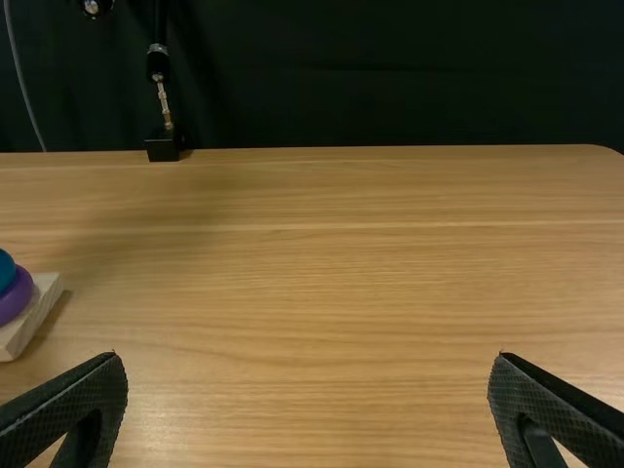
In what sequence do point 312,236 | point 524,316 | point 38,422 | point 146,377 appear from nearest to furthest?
point 38,422, point 146,377, point 524,316, point 312,236

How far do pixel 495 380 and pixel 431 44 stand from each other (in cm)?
64.0

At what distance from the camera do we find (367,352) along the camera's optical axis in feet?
0.92

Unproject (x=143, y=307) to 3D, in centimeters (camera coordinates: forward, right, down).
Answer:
(32.2, -13.8, 6.1)

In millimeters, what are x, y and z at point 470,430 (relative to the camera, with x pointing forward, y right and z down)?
(229, 101, 119)

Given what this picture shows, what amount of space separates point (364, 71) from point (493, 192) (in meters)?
0.31

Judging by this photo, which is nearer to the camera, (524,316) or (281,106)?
(524,316)

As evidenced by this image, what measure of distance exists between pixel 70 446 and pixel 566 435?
0.10 m

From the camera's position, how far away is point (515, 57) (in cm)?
61.1

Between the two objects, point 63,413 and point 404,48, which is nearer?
point 63,413

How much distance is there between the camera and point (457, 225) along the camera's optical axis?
1.360 ft

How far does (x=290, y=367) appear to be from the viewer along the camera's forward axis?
0.886ft

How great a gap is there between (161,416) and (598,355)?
1.010 ft

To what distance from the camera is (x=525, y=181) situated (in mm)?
498

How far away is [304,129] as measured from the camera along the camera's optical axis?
2.265 feet

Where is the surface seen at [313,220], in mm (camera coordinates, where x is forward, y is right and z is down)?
(428, 9, -17)

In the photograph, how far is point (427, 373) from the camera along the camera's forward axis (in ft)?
0.86

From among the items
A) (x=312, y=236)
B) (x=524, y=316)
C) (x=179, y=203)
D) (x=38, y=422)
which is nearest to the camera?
(x=38, y=422)

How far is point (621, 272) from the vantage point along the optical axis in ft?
1.13

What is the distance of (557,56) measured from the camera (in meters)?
0.61

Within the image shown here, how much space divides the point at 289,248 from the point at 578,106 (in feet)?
1.97

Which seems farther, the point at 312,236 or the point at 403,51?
the point at 403,51

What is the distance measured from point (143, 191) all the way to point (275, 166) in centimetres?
18.3
